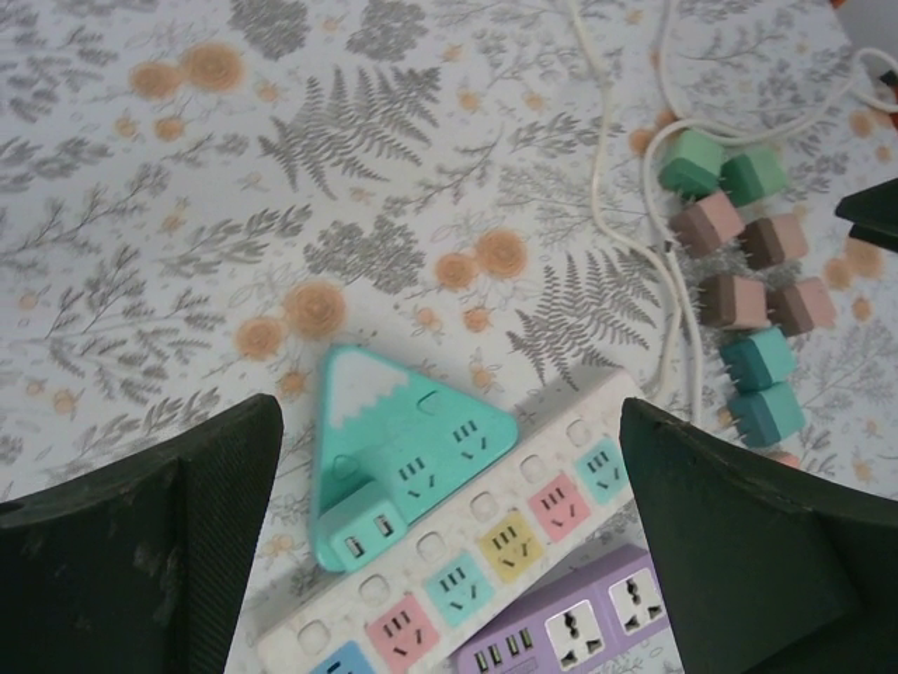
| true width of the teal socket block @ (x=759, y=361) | 5cm. |
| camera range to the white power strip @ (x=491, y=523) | 35cm. |
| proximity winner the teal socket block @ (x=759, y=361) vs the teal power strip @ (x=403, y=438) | The teal power strip. |
